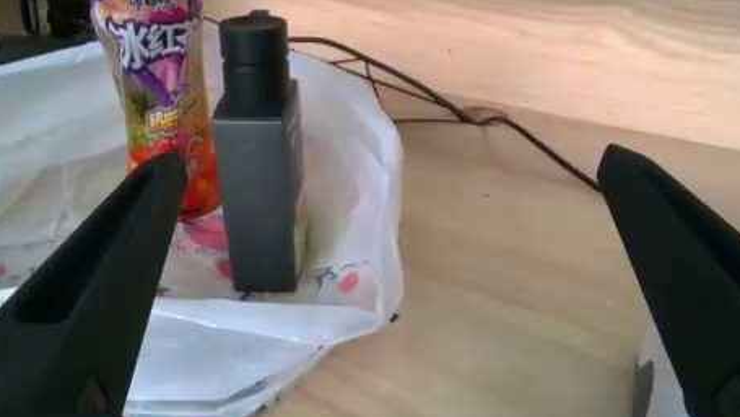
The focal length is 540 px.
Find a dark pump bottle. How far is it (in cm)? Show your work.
Position in the image: (256, 121)
Endpoints: (216, 155), (299, 149)
Span in the image = sqrt((299 - 216)^2 + (155 - 149)^2) = 83 px
Physical span ≈ 3.9 cm
Distance from the camera = focal length * physical span / span in the image = 540 * 3.9 / 83 = 25.4 cm
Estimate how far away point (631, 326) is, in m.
0.279
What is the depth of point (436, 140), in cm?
46.7
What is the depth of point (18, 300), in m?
0.079
